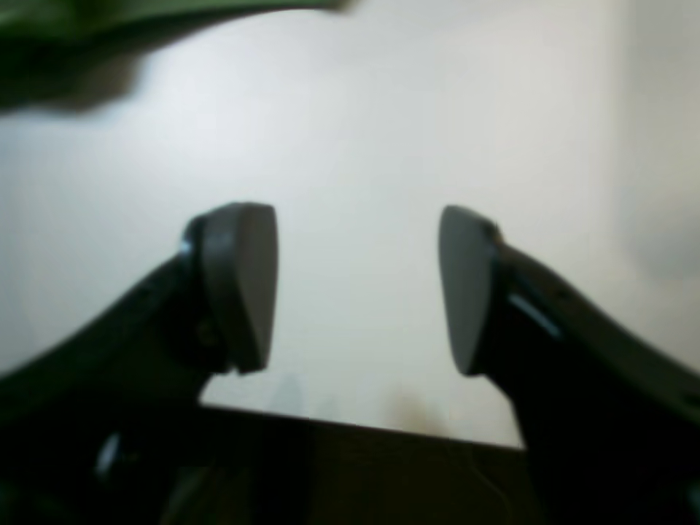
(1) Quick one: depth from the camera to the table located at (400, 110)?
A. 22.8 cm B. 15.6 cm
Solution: A
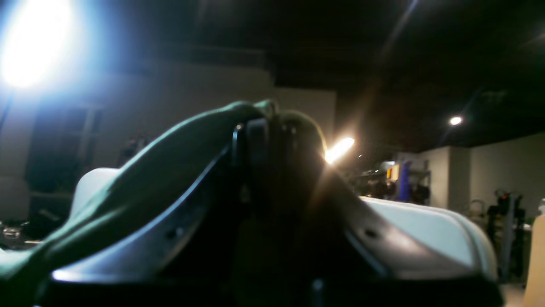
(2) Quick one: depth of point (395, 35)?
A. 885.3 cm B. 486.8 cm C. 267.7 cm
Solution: C
